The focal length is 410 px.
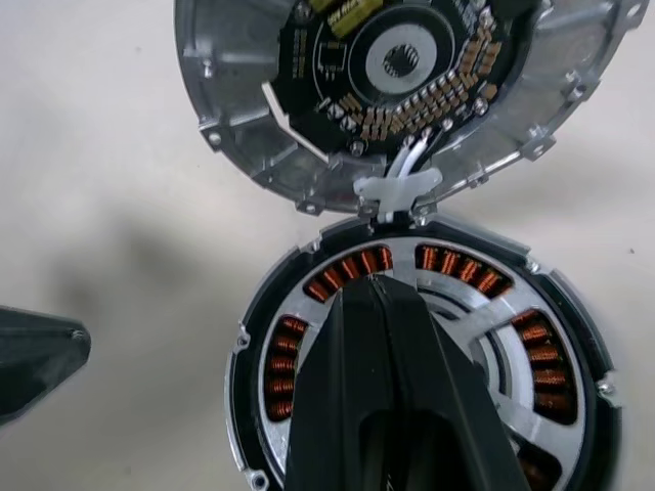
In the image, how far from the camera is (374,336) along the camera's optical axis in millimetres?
71

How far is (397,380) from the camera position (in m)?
0.06

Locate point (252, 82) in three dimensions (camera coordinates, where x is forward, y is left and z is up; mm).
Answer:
(85, 15, 34)

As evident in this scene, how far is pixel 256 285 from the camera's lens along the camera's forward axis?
0.492 ft

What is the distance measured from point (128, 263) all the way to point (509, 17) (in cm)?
15.0

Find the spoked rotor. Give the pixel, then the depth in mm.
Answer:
(511, 332), 105 mm

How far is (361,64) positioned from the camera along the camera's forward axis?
89 mm

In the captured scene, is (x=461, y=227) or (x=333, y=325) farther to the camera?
(x=461, y=227)

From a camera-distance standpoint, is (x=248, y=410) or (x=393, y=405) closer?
(x=393, y=405)

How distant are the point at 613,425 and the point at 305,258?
87 mm

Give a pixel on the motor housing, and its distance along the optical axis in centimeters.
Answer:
(479, 323), 10.3 centimeters

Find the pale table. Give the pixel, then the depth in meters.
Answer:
(101, 204), 0.185 meters

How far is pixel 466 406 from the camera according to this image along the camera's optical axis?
0.196ft

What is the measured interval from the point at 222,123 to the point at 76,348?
0.06 m

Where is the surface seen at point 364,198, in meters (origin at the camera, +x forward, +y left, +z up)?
(0.116, -0.012, 0.013)

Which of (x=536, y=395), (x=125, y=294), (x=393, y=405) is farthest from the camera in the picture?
(x=125, y=294)

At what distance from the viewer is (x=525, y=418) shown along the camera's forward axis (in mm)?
95

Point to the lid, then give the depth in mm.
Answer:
(399, 93), 95 mm

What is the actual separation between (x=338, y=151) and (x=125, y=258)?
0.10m

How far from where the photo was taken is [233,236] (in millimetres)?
163

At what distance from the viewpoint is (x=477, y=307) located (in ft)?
0.35
